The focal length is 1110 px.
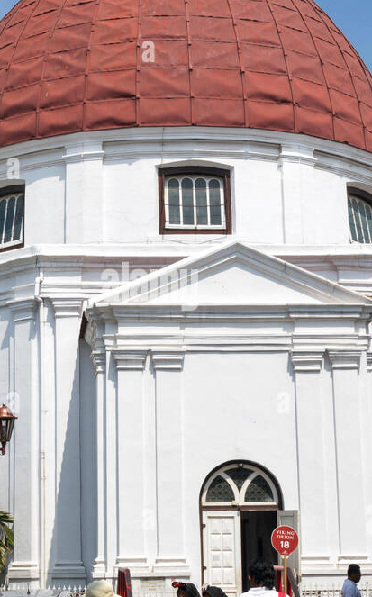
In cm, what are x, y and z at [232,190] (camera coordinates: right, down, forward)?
(103, -239, 2465)

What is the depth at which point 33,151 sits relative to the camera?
25.1m

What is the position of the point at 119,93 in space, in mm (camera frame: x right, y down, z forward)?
(-1486, -4566, 24739)

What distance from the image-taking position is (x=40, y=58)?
85.7 feet

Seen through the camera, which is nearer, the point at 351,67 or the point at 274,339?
the point at 274,339

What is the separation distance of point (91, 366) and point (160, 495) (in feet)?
13.5

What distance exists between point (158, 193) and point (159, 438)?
22.0ft

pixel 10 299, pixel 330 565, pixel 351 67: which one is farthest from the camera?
pixel 351 67

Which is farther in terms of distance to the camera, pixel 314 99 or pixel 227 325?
pixel 314 99

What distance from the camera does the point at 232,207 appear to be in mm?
24533

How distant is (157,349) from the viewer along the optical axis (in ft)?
65.7

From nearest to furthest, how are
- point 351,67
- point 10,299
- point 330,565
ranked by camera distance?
point 330,565, point 10,299, point 351,67

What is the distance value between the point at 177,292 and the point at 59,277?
12.6ft

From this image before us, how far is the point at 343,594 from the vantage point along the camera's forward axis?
55.1ft

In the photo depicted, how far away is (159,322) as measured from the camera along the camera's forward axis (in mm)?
20163

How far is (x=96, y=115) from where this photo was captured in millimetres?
24630

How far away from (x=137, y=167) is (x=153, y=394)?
652 cm

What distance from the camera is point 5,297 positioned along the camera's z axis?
23.8 m

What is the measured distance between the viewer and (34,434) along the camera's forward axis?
2248 cm

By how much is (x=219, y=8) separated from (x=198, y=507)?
12561 mm

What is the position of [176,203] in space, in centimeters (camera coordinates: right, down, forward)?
(-22, -211, 2459)

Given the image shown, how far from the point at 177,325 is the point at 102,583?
14.3 meters

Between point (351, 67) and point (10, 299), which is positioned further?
point (351, 67)
